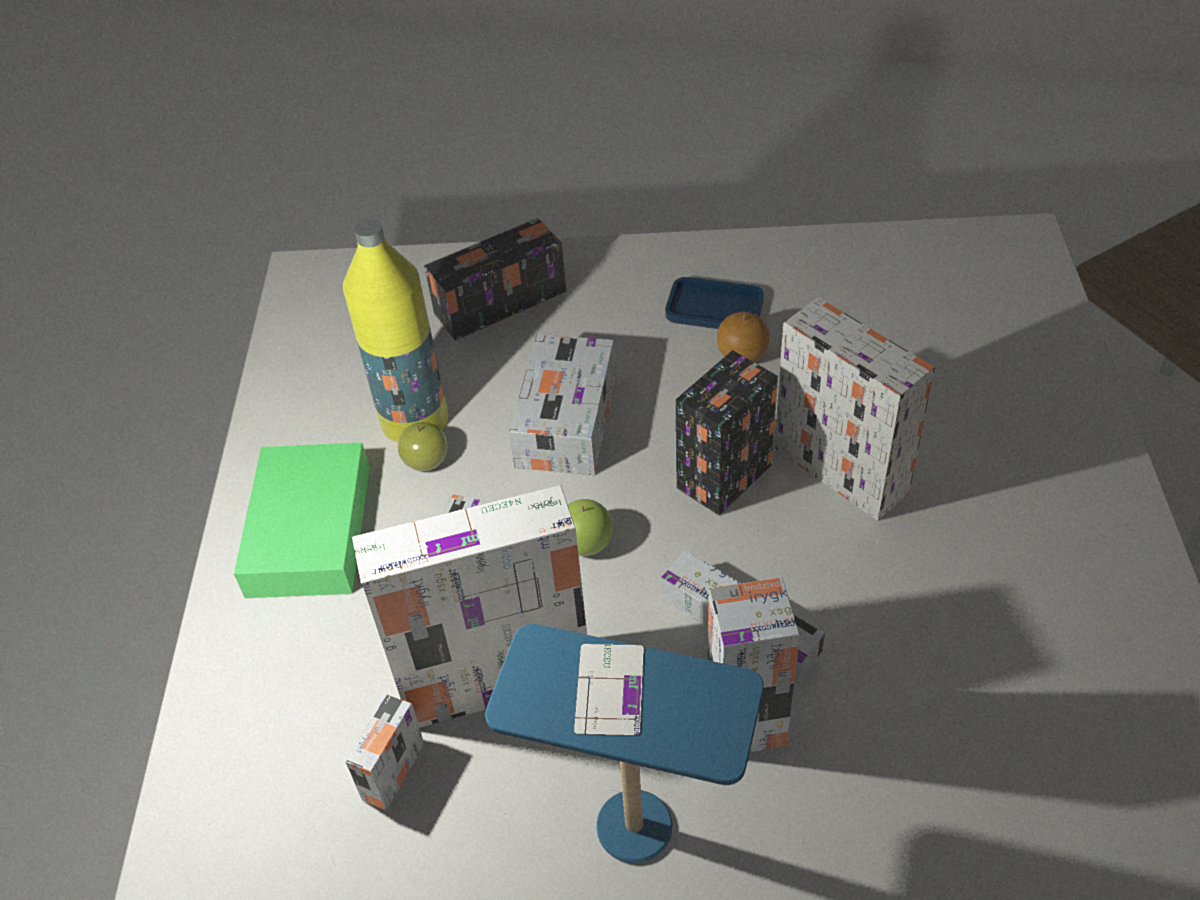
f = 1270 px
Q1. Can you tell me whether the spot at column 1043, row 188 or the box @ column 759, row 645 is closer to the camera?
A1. The box @ column 759, row 645

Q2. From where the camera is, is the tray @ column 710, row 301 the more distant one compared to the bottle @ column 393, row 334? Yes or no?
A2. Yes

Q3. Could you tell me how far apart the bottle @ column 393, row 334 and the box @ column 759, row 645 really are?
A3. 58cm

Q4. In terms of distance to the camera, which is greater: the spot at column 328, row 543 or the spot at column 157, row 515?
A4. The spot at column 157, row 515

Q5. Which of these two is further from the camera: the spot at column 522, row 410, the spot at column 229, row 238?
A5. The spot at column 229, row 238

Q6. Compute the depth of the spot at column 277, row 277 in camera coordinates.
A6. 183cm

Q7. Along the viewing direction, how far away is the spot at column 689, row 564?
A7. 141cm

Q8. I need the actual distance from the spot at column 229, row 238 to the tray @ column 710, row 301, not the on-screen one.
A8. 181cm

